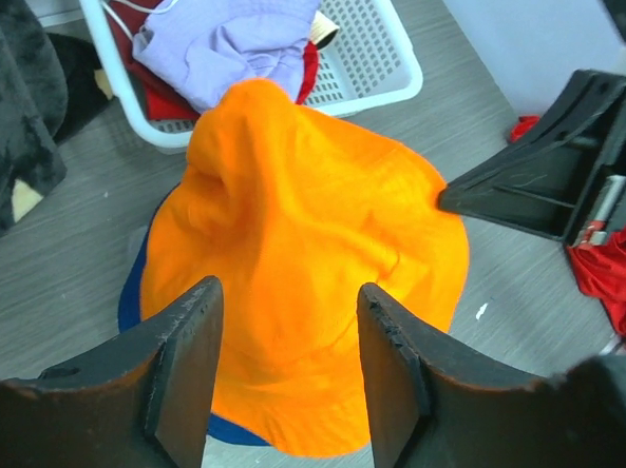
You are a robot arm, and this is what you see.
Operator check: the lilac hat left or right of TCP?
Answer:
left
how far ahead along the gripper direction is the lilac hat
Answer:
0.425 metres
